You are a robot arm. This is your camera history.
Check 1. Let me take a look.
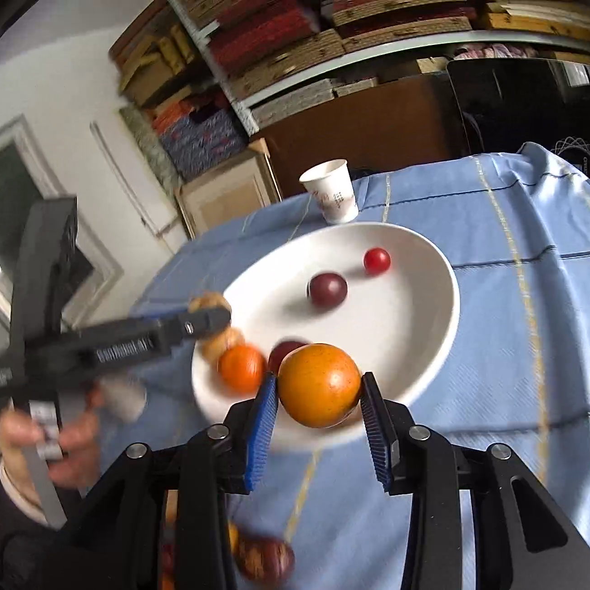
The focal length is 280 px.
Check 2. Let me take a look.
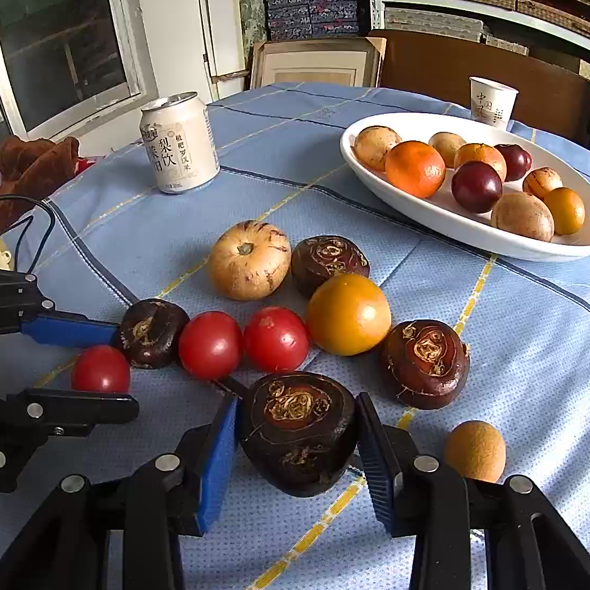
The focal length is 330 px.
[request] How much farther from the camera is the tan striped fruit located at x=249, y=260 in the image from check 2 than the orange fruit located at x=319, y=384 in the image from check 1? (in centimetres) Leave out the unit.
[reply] 6.0
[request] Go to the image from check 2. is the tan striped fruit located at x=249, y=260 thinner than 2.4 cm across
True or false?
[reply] false
